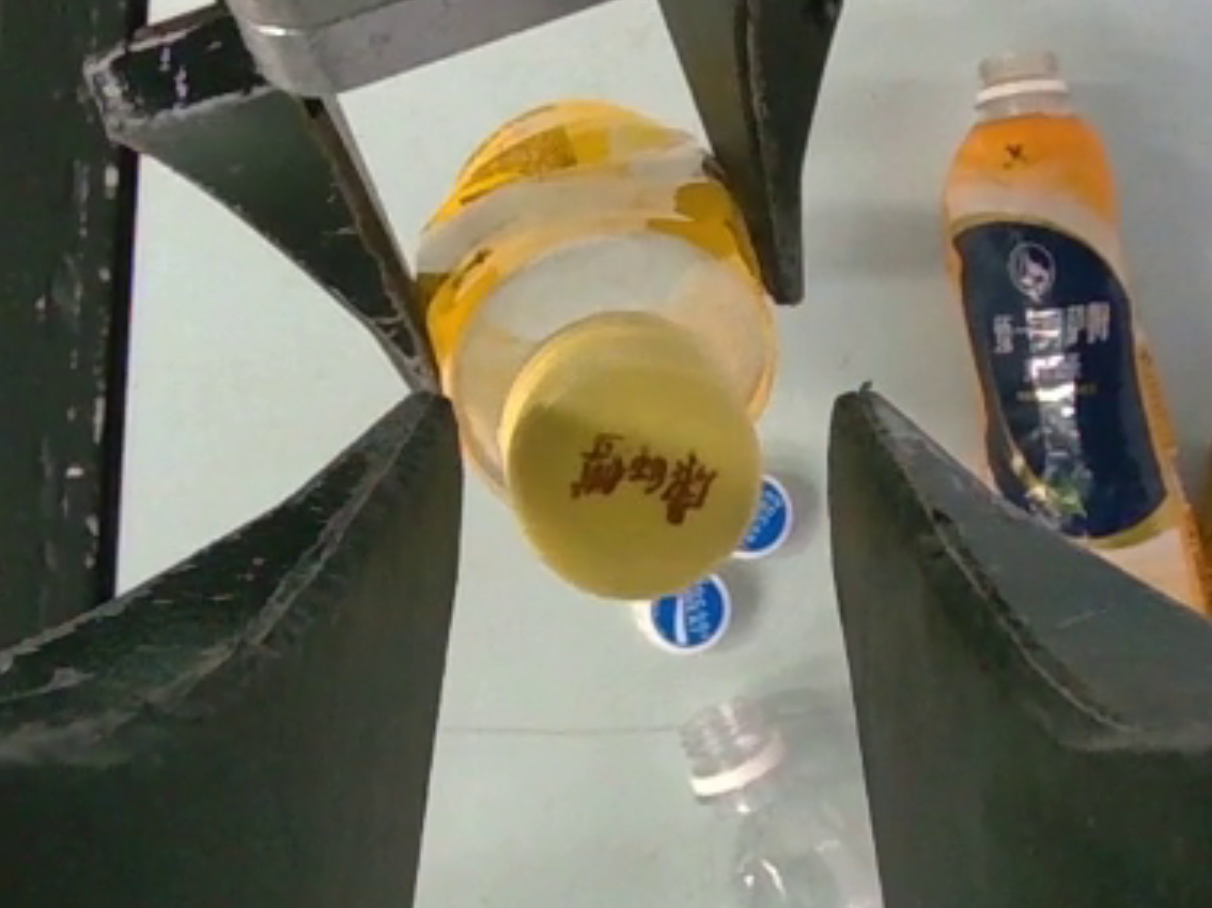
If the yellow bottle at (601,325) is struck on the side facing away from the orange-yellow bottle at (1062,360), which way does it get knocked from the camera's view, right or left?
Right
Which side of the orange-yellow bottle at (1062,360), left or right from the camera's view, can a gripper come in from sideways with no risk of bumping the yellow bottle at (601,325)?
Right
